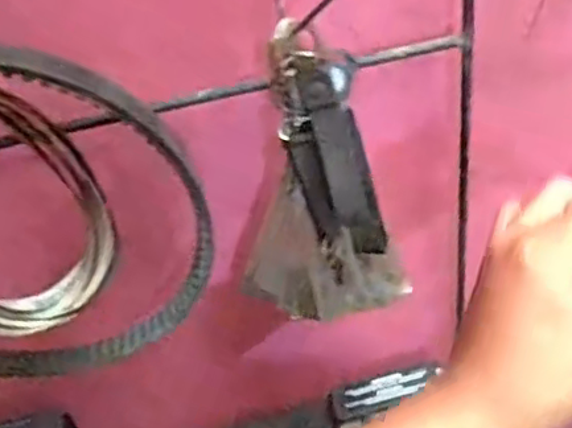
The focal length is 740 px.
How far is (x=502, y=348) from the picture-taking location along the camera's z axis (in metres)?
0.31

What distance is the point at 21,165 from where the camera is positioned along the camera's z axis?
561 mm

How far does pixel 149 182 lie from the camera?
1.862ft

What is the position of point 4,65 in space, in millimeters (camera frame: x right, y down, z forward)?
(-139, -74, 386)

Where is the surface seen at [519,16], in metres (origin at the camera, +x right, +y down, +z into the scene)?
(0.162, -0.136, 0.506)

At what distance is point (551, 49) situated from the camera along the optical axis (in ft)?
1.74

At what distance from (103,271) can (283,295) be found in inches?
4.98

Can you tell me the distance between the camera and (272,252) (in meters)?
0.52

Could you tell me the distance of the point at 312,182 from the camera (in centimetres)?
46.8

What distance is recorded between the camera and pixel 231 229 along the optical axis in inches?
24.22

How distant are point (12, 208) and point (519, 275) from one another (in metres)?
0.40

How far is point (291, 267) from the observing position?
1.722ft

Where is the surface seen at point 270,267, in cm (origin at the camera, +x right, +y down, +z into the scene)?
(-1.0, 3.8, 52.9)

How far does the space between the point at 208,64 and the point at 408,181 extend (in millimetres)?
195

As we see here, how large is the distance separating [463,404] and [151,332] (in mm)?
302

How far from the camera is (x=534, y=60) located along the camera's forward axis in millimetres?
533
